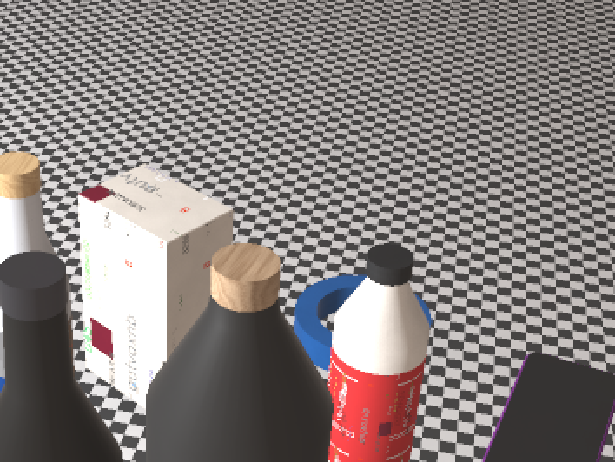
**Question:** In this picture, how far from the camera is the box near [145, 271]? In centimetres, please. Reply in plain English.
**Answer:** The photo places the box near [145, 271] at a depth of 82.6 cm.

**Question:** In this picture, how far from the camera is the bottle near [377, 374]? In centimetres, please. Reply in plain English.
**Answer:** The photo places the bottle near [377, 374] at a depth of 78.0 cm.

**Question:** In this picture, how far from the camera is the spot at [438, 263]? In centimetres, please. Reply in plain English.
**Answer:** The photo places the spot at [438, 263] at a depth of 109.4 cm.

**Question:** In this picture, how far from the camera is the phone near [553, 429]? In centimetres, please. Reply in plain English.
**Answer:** The photo places the phone near [553, 429] at a depth of 89.7 cm.

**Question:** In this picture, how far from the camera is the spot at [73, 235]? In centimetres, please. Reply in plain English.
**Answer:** The photo places the spot at [73, 235] at a depth of 109.2 cm.

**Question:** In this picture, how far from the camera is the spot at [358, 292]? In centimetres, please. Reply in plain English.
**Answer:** The photo places the spot at [358, 292] at a depth of 78.1 cm.

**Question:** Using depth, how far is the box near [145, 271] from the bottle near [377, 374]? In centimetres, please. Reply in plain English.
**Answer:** A straight line from the box near [145, 271] to the bottle near [377, 374] would be 17.8 cm long.

